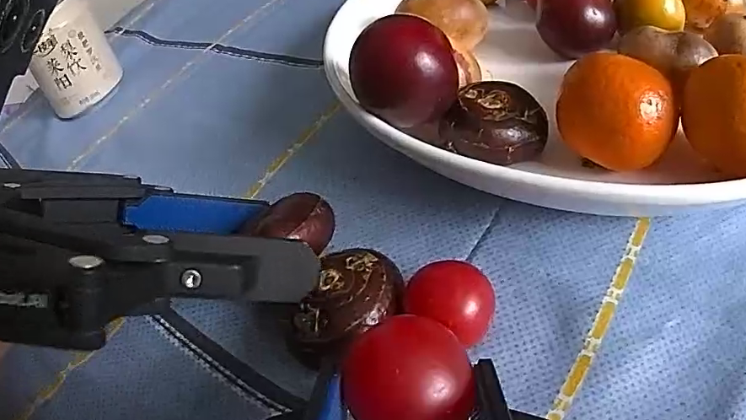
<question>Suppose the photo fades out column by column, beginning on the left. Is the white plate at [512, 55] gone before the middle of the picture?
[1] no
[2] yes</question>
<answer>[1] no</answer>
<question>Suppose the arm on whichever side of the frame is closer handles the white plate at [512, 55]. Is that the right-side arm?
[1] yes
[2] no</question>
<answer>[1] yes</answer>
